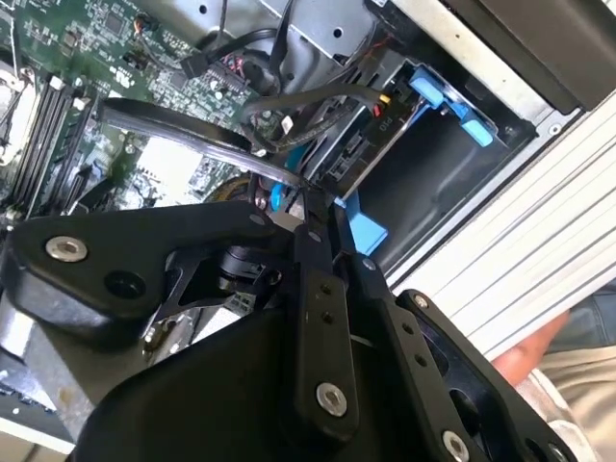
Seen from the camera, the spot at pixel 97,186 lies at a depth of thirty-one centimetres.
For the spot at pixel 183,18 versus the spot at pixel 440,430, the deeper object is the spot at pixel 183,18.
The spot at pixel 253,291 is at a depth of eleven centimetres.
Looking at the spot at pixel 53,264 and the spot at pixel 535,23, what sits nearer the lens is the spot at pixel 53,264.
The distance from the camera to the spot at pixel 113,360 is seven centimetres.
